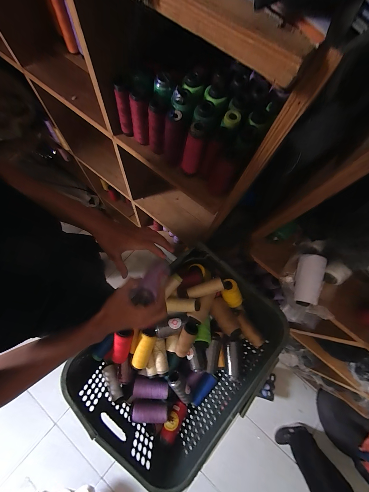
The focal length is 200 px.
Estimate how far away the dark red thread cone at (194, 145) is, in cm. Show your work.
Endpoints: (200, 122), (187, 175)
Physical size ≈ 11.3 cm
Size in the image = sqrt((200 - 187)^2 + (175 - 122)^2) = 55 px
Depth = focal length * physical size / size in the image = 200 * 11.3 / 55 = 41.1 cm
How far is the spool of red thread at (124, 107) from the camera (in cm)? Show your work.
Endpoints: (119, 84), (128, 136)
Physical size ≈ 11.6 cm
Size in the image = sqrt((128 - 119)^2 + (136 - 84)^2) = 53 px
Depth = focal length * physical size / size in the image = 200 * 11.6 / 53 = 43.8 cm
